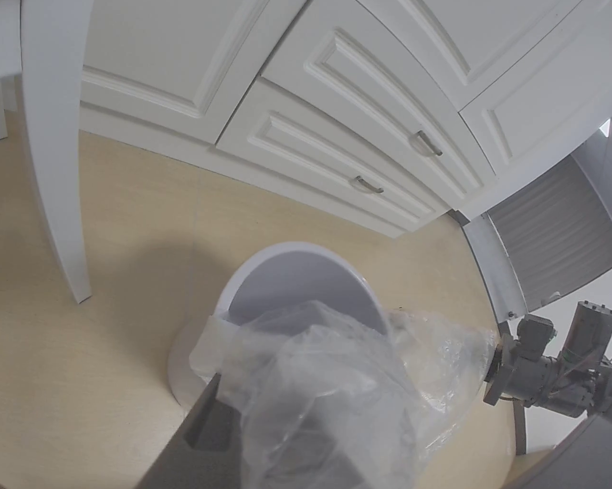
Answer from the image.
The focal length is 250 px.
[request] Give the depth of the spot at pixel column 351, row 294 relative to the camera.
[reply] 30.6 centimeters
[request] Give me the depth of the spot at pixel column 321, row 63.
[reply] 34.4 centimeters
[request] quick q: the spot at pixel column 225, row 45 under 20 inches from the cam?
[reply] Yes
